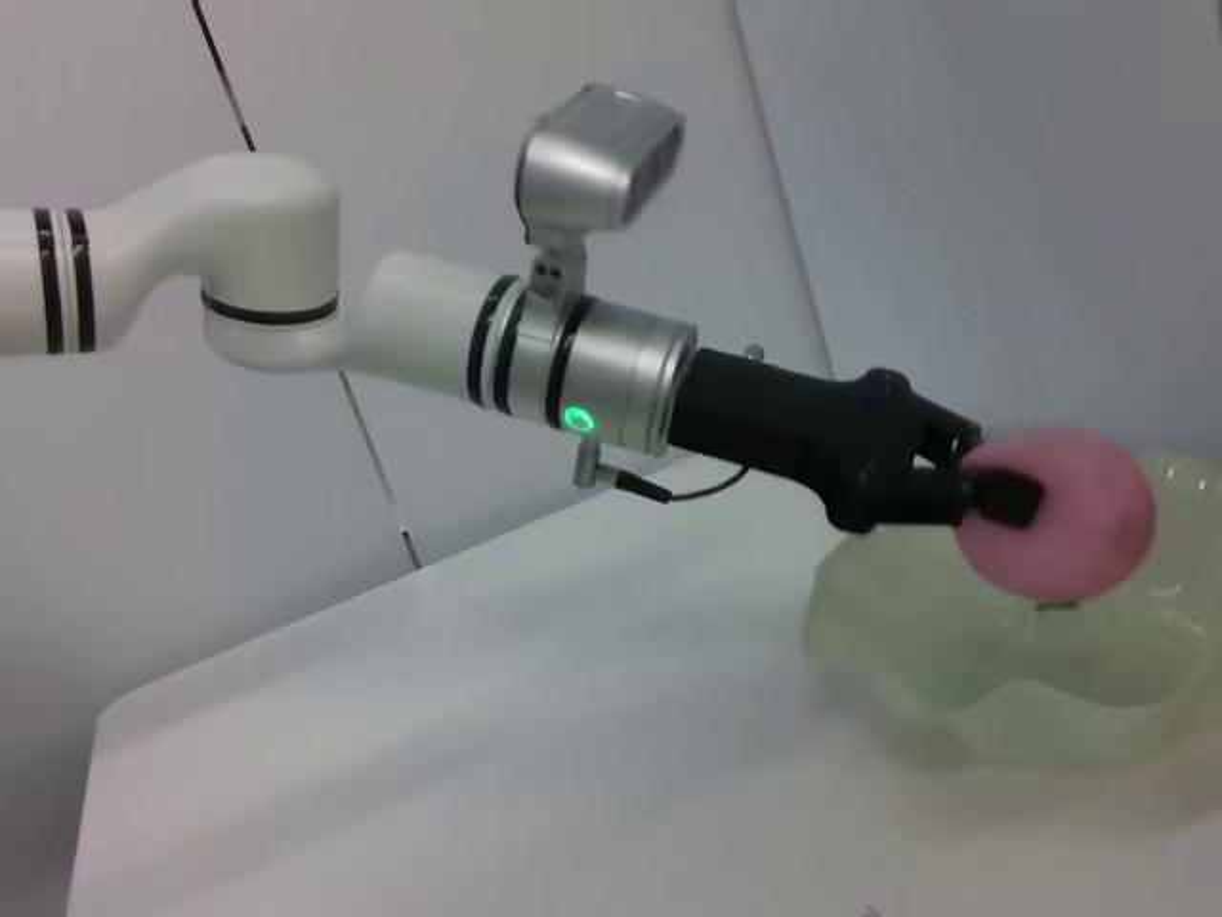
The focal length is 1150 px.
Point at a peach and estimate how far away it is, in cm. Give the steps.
Position in the image: (1072, 512)
Edge pixels: (1056, 428), (1056, 602)
Size in the image = 602 − 428 = 174 px
Actual size ≈ 6.4 cm
Depth = focal length × actual size ÷ size in the image = 1150 × 6.4 ÷ 174 = 42.3 cm
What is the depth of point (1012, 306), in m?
0.71
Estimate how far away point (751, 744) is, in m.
0.52
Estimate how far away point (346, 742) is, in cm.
64.3
